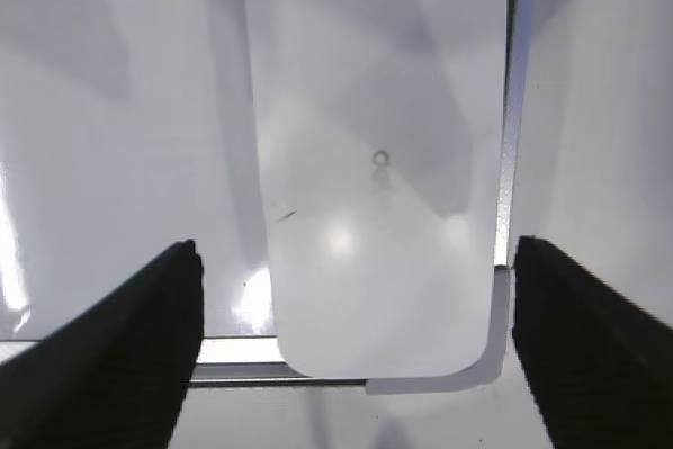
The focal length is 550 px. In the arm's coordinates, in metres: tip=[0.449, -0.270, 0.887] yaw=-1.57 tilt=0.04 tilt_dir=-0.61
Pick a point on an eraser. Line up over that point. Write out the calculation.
Eraser: pixel (377, 140)
Going straight down, the gripper lands at: (353, 220)
Gap right in the image ≈ 0.006 m
Gap up in the image ≈ 0.021 m
Image right, in the arm's axes = (cos(yaw), sin(yaw)) = (cos(-1.57), sin(-1.57)) = (0.001, -1.000)
Image up, in the arm's axes = (-sin(yaw), cos(yaw)) = (1.000, 0.001)
Move = gap right × image right + gap up × image up = 0.006 × (0.001, -1.000) + 0.021 × (1.000, 0.001) = (0.021, -0.006) m
Goal = tip + move = (0.449, -0.270) + (0.021, -0.006) = (0.470, -0.276) m
Length of the move = √(0.021² + (-0.006)²) = 0.022 m
Lined up before moving (within 0.02 m)? 0.022 ≥ 0.02, so no
